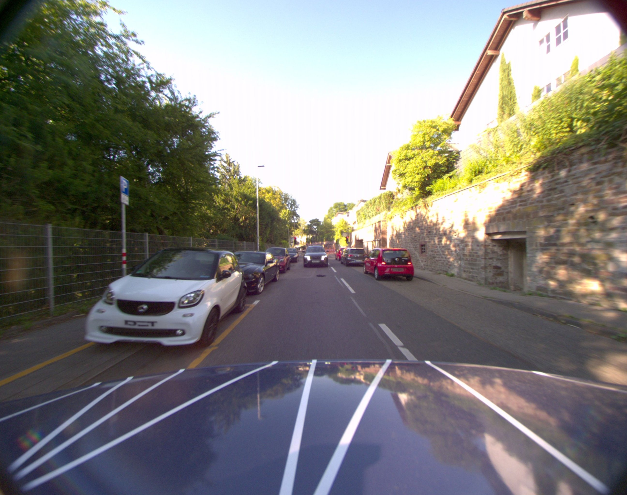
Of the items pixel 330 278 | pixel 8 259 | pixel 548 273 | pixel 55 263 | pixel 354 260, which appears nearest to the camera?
pixel 8 259

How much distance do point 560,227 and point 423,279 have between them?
519 cm

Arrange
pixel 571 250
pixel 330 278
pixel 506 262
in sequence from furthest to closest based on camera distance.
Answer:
pixel 330 278, pixel 506 262, pixel 571 250

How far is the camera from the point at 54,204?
15.4 ft

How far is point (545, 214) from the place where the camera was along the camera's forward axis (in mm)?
6021

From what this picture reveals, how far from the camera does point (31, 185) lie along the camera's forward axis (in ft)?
13.6

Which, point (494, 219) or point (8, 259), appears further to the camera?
point (494, 219)

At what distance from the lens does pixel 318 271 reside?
1489 centimetres

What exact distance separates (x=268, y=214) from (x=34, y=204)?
17.7 m

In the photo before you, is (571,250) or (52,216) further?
(571,250)

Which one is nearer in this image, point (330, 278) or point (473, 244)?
point (473, 244)

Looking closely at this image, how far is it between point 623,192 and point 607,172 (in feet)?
1.81

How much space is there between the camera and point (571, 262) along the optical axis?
17.8ft

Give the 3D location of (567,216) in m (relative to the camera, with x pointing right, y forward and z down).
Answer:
(6.32, 5.50, -0.82)

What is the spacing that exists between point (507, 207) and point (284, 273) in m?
10.5

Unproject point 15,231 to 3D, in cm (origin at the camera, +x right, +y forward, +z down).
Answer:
(-548, 402, -33)

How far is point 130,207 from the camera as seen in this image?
322 inches

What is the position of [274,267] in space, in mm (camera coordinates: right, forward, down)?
(-1695, 9289, 752)

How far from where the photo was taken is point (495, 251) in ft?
26.8

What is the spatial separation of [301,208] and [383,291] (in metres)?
65.6

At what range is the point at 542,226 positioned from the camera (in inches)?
240

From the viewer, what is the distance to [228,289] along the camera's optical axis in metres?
4.34

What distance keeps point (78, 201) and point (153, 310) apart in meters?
4.29
